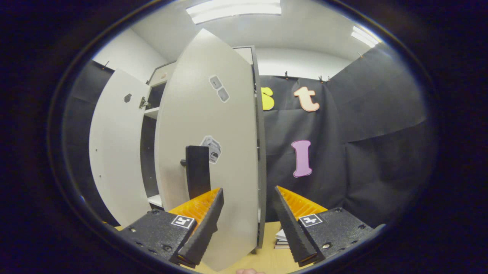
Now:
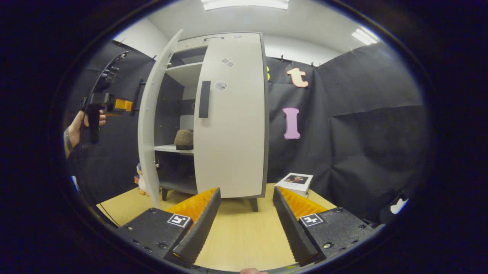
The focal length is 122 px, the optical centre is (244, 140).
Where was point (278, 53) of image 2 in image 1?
[282, 69]
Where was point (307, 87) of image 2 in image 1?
[318, 110]
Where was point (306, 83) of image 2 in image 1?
[317, 105]
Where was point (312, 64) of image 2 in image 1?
[320, 78]
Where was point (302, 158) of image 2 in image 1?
[314, 194]
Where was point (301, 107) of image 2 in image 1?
[312, 137]
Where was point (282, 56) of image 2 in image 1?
[286, 73]
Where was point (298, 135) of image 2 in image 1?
[309, 170]
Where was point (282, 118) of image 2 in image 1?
[291, 154]
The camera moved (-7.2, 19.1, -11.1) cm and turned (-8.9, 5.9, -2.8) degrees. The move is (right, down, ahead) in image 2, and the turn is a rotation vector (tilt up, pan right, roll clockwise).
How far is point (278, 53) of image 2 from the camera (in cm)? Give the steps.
Same point in image 1: (282, 69)
Lens distortion: too large to triangulate
Estimated depth: about 102.4 cm
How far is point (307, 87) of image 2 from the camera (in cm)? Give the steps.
Same point in image 1: (318, 110)
Lens distortion: too large to triangulate
Estimated depth: about 96.3 cm
